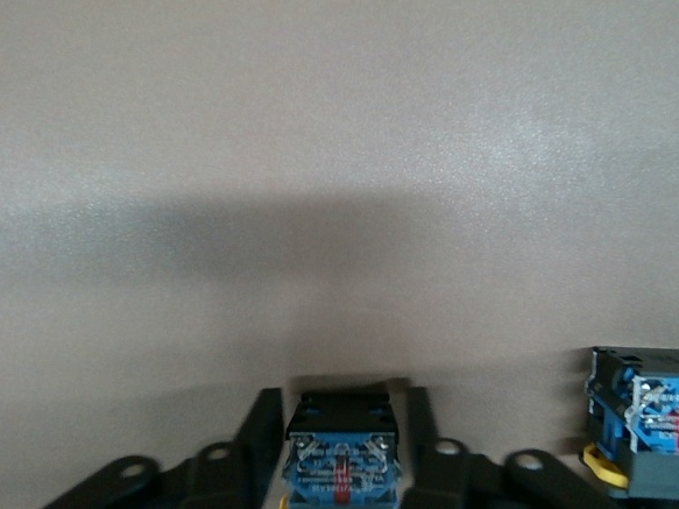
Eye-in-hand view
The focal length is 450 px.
Is the yellow-capped button at x=666, y=425 less than 200 mm from where the fingers end? Yes or no? Answer: yes
